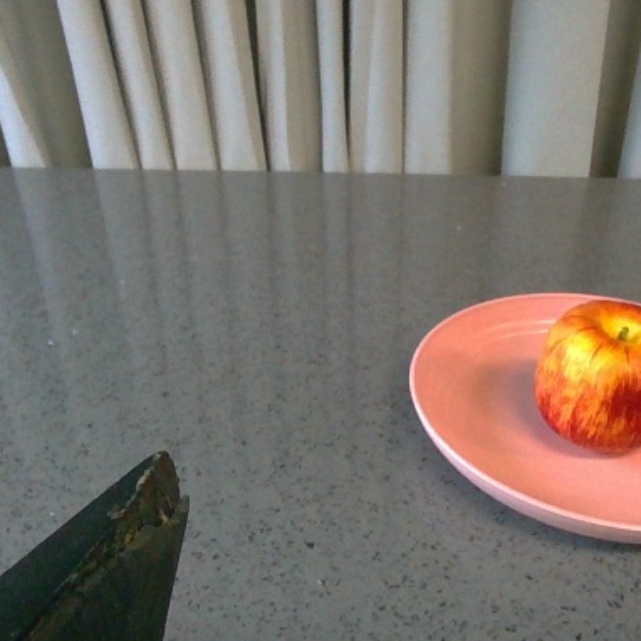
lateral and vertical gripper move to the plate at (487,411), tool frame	Right by 4.4 cm, then down by 15.0 cm.
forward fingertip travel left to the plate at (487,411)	20.6 cm.
